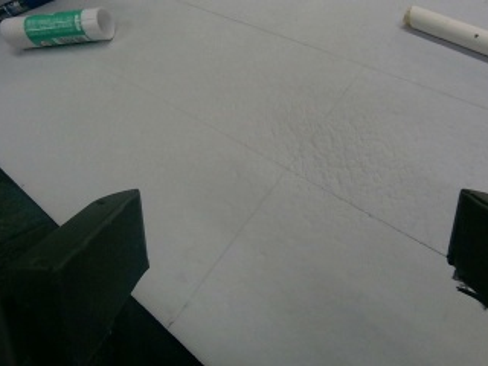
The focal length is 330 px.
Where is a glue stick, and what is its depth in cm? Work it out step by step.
Position in the image: (58, 26)
Edges: (3, 35), (114, 22)
Span in the image = √((114 - 3)² + (35 - 22)²) = 112 px
Physical span ≈ 9.9 cm
Depth = focal length × physical span / span in the image = 330 × 9.9 / 112 = 29.2 cm
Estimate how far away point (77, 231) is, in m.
0.07
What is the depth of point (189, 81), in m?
0.25
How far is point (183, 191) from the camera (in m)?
0.21
